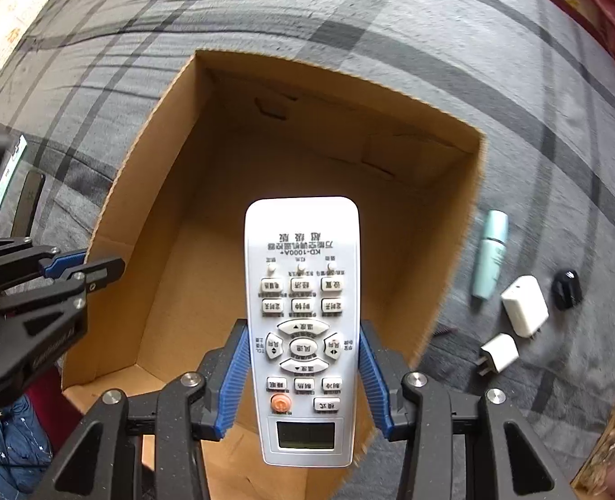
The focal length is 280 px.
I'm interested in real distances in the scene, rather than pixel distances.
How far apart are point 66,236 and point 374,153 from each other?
390 mm

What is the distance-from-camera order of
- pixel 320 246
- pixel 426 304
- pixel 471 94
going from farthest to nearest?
pixel 471 94
pixel 426 304
pixel 320 246

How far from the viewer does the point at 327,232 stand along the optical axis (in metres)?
0.110

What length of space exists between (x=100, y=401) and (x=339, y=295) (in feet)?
0.313

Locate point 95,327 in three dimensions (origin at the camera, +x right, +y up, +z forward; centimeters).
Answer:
(-17.0, -6.1, 16.7)

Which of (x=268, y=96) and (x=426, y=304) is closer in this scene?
(x=426, y=304)

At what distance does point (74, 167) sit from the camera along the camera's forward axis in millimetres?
282

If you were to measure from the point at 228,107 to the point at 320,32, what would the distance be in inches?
6.87

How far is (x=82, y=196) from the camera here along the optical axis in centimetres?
27.5

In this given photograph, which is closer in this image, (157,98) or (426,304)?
(426,304)

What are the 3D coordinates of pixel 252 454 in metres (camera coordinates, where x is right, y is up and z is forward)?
(-0.048, -0.179, 0.192)

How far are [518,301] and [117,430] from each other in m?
0.300

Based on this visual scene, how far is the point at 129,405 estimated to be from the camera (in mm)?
64

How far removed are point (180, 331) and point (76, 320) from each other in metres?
0.153

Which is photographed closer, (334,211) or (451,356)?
(334,211)

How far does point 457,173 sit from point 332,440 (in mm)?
180

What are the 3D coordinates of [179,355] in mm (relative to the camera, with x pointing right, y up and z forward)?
(-128, -105, 243)

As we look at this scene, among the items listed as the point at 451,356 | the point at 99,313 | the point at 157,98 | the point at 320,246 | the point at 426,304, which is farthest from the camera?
the point at 157,98

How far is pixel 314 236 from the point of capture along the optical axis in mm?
110

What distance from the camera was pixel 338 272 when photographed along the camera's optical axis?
0.108m

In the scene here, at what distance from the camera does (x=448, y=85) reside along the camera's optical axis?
25.3cm

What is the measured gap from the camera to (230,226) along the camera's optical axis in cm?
25.2

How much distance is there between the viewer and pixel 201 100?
0.187m
